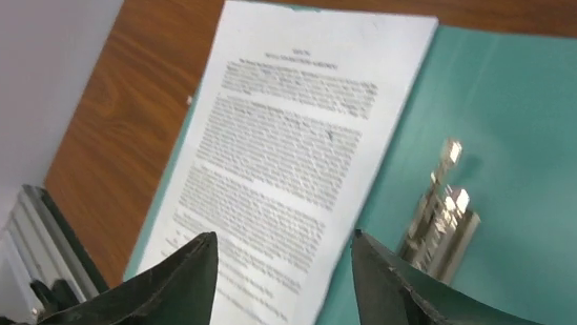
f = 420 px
> Give a pixel on the printed sheet, and its distance along the optical axis in meters. Don't guess: give "not visible" if it isn't shown.
(290, 164), 0.32 m
> Locate a metal clip with one point. Don't guess: give "not visible" if it isn't shown.
(441, 211)
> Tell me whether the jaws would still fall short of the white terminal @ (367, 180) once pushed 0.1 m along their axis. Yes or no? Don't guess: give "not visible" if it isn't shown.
not visible
